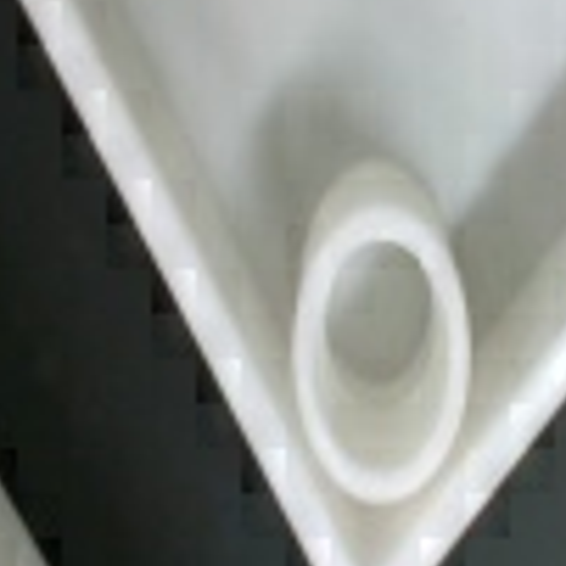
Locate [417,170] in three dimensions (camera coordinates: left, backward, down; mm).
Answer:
(-28, -181, -13)

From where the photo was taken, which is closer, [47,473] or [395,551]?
[395,551]

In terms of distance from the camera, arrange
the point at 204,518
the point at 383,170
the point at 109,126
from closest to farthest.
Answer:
the point at 109,126, the point at 383,170, the point at 204,518

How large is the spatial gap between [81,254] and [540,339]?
95 mm

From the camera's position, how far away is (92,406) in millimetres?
195

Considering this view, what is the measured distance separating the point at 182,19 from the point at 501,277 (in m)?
0.072

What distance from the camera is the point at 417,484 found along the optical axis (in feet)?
0.519

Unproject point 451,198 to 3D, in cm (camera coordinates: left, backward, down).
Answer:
(-3.5, -18.2, -1.0)

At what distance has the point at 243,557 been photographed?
198mm

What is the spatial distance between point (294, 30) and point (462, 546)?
0.243ft

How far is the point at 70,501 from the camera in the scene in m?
0.199

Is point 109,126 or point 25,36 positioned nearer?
point 109,126

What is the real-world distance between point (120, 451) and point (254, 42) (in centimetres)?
5.8

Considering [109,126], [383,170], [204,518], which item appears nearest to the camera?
[109,126]

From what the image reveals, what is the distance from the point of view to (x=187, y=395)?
0.194 metres

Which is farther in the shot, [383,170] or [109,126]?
[383,170]

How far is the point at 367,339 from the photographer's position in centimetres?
18.8

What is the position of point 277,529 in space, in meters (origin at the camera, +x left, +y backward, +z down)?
(0.001, -0.197, 0.031)

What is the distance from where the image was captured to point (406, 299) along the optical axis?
186 mm

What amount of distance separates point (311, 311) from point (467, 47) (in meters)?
0.048

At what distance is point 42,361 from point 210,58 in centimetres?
5.2

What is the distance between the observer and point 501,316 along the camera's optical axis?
0.184m

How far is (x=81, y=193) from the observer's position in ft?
0.620
